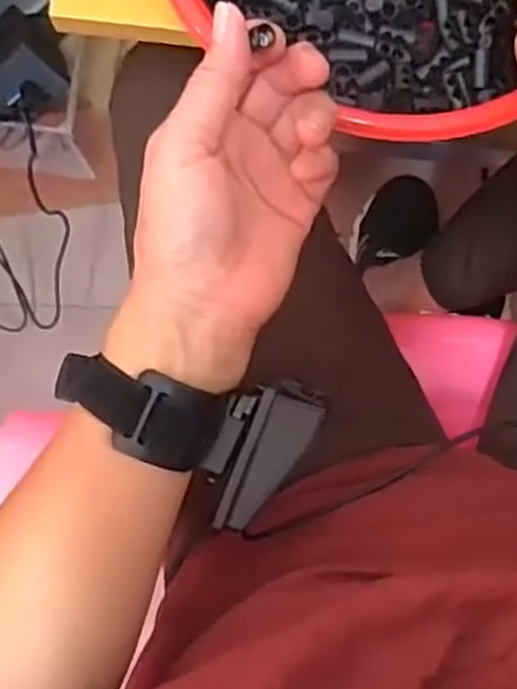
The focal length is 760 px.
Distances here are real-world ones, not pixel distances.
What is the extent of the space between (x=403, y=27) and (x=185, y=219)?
0.512ft

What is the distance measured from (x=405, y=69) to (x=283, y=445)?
0.185m

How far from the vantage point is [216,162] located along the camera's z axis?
30.0cm

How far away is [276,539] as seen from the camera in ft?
1.197

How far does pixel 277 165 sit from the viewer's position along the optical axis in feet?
1.106

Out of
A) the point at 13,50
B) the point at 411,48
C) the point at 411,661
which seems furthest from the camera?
the point at 13,50

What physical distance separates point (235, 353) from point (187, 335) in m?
0.023

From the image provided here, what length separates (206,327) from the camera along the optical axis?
303 mm

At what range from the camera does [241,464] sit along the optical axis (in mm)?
326

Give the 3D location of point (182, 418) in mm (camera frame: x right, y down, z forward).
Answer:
(-29, 30, 315)

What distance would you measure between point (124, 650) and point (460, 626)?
137 mm

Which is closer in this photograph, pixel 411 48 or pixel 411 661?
pixel 411 661

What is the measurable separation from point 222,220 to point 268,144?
54 millimetres

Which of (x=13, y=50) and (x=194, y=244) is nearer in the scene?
(x=194, y=244)

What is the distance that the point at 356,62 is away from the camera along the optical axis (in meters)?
0.357

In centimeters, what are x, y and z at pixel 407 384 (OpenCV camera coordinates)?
(10.1, 2.7, 50.0)

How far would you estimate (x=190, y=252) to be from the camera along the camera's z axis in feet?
0.965

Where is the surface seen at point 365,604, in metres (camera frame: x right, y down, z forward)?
(0.039, 0.093, 0.267)

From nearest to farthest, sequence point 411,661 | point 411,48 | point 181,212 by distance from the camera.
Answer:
point 411,661, point 181,212, point 411,48

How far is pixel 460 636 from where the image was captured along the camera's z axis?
269 mm

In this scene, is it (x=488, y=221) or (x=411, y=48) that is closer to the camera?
(x=411, y=48)

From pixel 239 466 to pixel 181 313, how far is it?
72 mm

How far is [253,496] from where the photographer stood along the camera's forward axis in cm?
33.0
